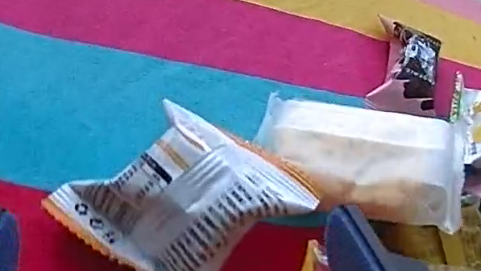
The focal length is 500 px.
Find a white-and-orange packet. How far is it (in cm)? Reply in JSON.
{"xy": [177, 214], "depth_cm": 13.5}
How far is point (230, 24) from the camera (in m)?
0.222
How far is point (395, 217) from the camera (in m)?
0.148
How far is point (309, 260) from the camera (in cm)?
13.8
